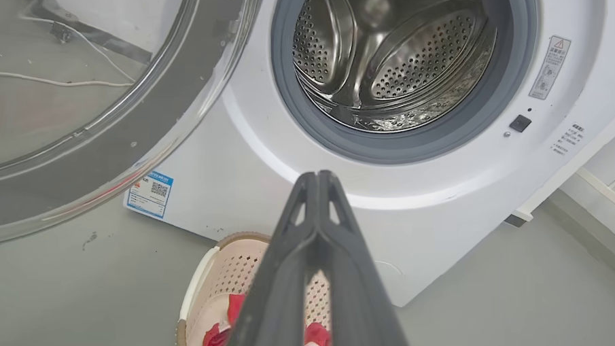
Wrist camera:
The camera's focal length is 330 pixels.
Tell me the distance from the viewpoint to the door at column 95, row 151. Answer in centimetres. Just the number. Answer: 31.4
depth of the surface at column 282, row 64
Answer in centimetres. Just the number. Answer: 46.9
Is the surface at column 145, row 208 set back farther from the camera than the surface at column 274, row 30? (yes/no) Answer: Yes.
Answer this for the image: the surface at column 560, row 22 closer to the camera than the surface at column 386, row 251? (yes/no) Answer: Yes.
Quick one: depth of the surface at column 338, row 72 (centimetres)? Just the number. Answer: 85.4
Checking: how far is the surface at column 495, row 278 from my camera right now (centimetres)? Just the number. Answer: 101.3
